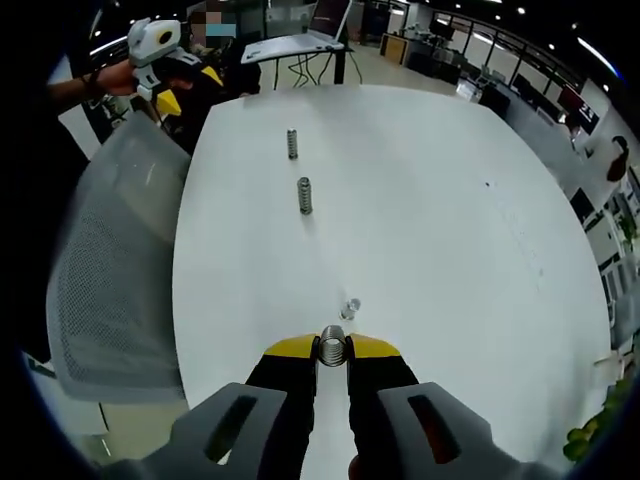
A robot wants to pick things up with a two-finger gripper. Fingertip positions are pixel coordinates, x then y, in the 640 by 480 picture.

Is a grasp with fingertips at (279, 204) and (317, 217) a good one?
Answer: No

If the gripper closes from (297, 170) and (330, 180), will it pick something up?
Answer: No

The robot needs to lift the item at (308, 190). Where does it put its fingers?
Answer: [[283, 200], [326, 194]]

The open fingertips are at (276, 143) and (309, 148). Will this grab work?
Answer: Yes

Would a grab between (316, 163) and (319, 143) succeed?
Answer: No

